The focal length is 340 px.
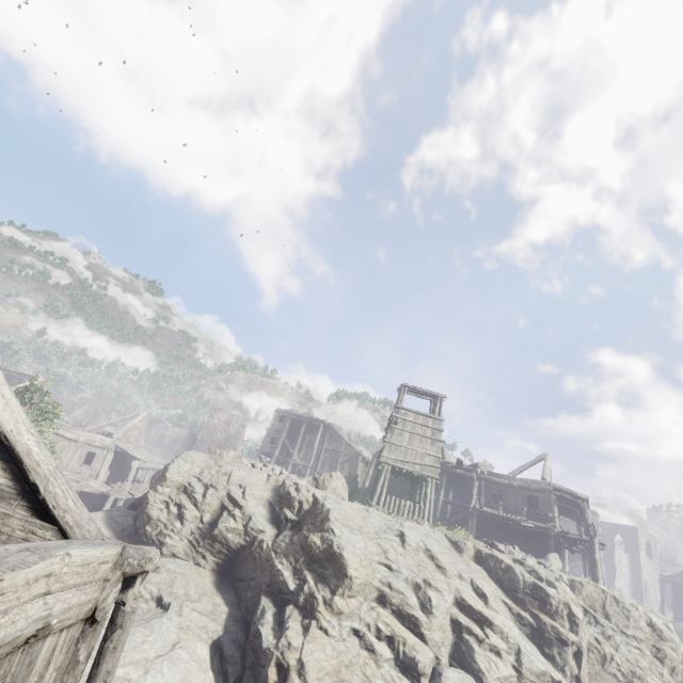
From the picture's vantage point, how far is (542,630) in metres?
12.3

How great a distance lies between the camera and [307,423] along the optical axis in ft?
138

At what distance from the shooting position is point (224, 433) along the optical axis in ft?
189

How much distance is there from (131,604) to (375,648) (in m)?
7.34

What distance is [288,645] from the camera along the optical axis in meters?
9.24

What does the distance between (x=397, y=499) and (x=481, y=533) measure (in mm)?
9750

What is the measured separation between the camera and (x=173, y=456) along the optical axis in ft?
168

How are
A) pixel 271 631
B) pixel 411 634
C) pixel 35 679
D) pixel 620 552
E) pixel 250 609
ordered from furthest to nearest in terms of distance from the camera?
pixel 620 552 → pixel 250 609 → pixel 411 634 → pixel 271 631 → pixel 35 679

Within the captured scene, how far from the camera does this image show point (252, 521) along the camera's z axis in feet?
43.5

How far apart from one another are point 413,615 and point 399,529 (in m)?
2.88

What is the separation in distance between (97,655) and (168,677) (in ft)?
11.8

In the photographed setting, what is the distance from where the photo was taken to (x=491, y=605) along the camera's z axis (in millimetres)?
11875

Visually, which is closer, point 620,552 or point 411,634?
point 411,634

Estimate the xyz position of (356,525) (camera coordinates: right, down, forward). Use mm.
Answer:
(569, 6772, 12562)

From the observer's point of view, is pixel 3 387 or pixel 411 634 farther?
pixel 411 634

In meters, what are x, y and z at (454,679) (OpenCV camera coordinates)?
(3.28, 9.84, 9.95)

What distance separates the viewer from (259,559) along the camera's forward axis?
1217cm

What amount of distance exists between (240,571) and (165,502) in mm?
4308

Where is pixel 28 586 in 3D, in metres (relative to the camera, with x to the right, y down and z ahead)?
(-3.00, 2.34, 3.27)

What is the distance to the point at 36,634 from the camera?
352 cm

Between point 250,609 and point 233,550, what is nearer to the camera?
point 250,609

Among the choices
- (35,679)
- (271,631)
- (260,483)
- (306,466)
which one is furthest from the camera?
(306,466)

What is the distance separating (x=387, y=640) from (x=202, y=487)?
351 inches
